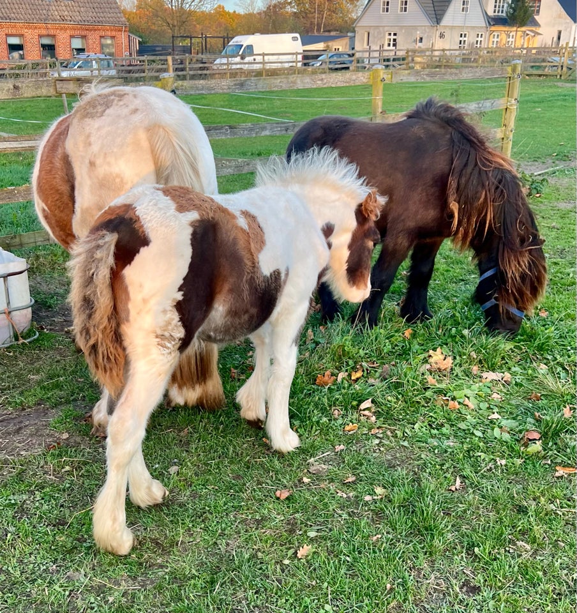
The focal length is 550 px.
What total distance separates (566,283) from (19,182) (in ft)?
25.5

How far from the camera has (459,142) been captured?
452 cm

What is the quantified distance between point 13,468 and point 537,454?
10.2ft

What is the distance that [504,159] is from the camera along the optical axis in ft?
14.9

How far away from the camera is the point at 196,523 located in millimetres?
2809

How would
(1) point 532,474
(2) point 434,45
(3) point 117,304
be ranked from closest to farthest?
(3) point 117,304 < (1) point 532,474 < (2) point 434,45

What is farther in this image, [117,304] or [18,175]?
[18,175]

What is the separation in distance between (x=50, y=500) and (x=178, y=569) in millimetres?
889

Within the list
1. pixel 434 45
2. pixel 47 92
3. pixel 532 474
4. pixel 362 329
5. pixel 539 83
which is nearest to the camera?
pixel 532 474

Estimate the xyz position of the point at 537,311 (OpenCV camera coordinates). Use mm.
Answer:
(2257, 43, 4953)

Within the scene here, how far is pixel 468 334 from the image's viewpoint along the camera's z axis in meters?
4.50

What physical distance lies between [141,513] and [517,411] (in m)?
2.52

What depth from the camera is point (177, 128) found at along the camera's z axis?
3285 millimetres

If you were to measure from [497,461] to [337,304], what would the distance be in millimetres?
2167

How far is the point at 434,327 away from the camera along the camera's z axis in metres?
4.69

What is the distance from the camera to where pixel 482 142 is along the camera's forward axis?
179 inches

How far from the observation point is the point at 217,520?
9.31ft

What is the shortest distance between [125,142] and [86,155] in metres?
0.28

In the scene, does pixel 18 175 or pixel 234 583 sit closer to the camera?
pixel 234 583

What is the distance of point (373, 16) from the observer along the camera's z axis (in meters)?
52.6

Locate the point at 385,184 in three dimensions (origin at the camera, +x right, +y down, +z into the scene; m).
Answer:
(0.81, -1.02, 4.59)

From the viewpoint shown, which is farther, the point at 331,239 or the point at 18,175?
the point at 18,175

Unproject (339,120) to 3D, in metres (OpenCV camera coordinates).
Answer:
(0.47, -1.71, 5.04)
